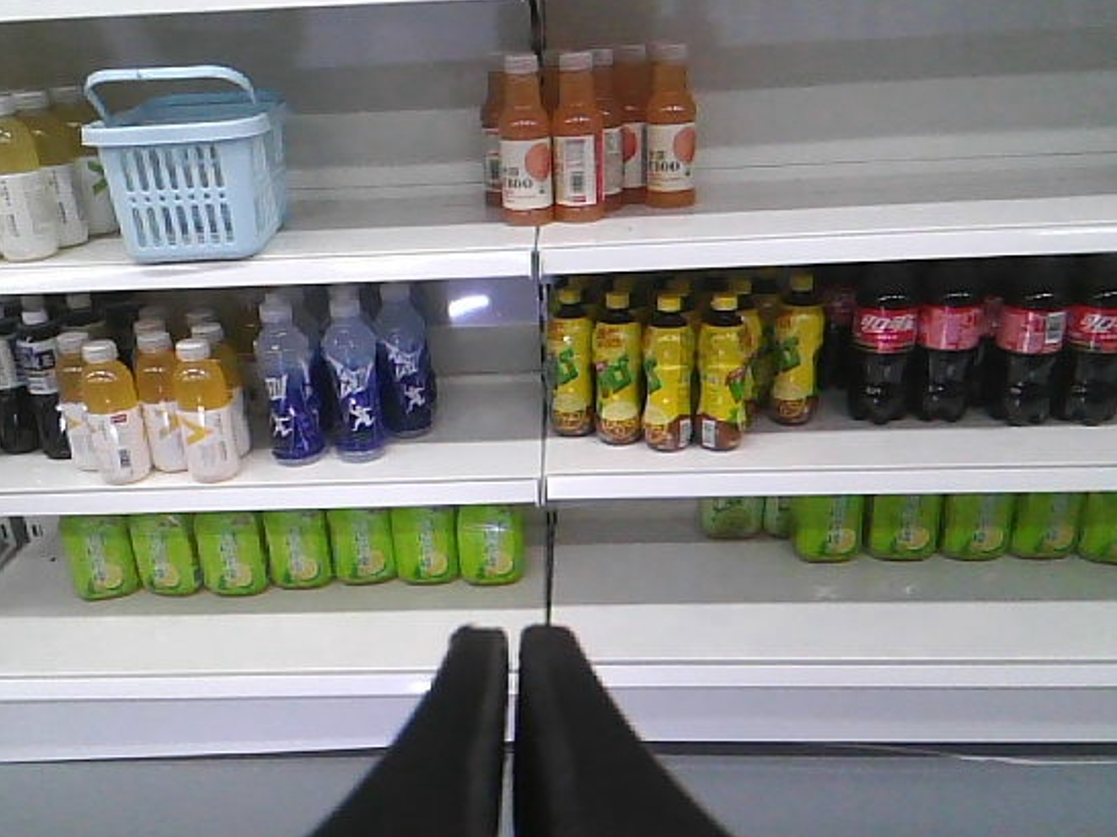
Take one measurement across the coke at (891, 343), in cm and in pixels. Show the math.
Actual size ≈ 7.7 cm
Edge pixels: (853, 341), (914, 345)
Size in the image = √((914 − 853)² + (345 − 341)²) = 61 px
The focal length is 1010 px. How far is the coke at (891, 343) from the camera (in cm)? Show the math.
Depth = focal length × actual size / size in the image = 1010 × 7.7 / 61 = 127.5 cm
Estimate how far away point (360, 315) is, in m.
1.317
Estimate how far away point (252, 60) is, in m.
1.430
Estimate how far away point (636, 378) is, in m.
1.330
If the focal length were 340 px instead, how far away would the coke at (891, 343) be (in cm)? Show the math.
Depth = focal length × actual size / size in the image = 340 × 7.7 / 61 = 42.9 cm
